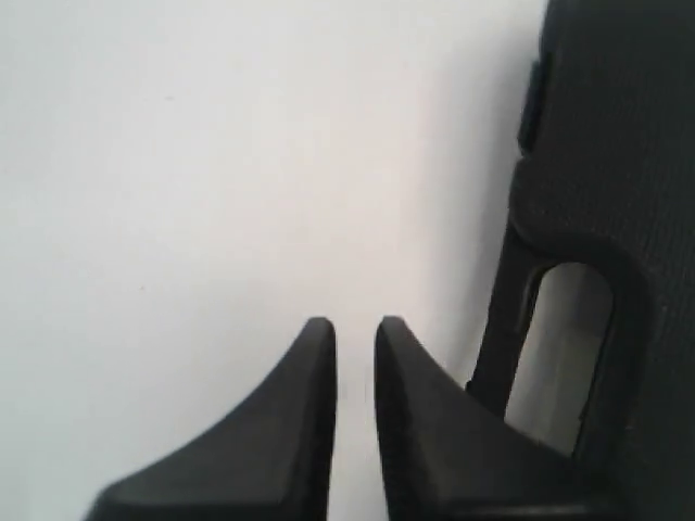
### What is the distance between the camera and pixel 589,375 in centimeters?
19.9cm.

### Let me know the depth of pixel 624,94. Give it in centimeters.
14.8cm.

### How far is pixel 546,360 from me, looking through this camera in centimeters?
20.7cm.

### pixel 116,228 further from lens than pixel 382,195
Yes.

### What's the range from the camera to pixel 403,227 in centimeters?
23.3cm.

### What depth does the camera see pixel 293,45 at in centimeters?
25.4cm.

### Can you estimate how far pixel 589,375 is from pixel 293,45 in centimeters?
19.0cm.

